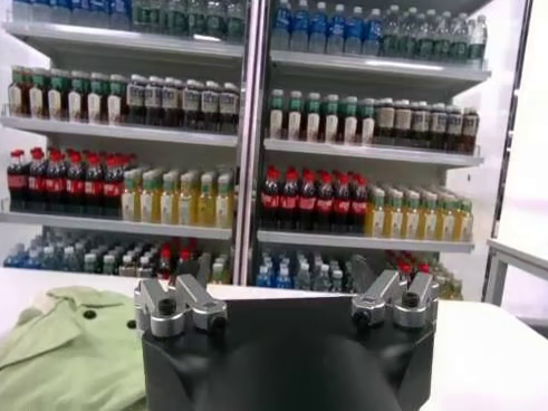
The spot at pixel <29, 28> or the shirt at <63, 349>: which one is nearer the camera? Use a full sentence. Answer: Out of the spot at pixel <29, 28> and the shirt at <63, 349>, closest to the camera is the shirt at <63, 349>.
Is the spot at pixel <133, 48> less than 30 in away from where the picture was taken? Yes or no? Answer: No
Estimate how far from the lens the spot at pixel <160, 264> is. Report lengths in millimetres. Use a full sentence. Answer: The spot at pixel <160, 264> lies at roughly 1495 mm from the camera.
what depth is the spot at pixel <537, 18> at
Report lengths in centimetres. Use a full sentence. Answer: From the viewpoint of this photo, the spot at pixel <537, 18> is 193.2 cm away.
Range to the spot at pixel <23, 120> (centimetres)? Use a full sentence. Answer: Measured from the camera, the spot at pixel <23, 120> is 143.1 cm away.
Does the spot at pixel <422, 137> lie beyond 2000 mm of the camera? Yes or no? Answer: No
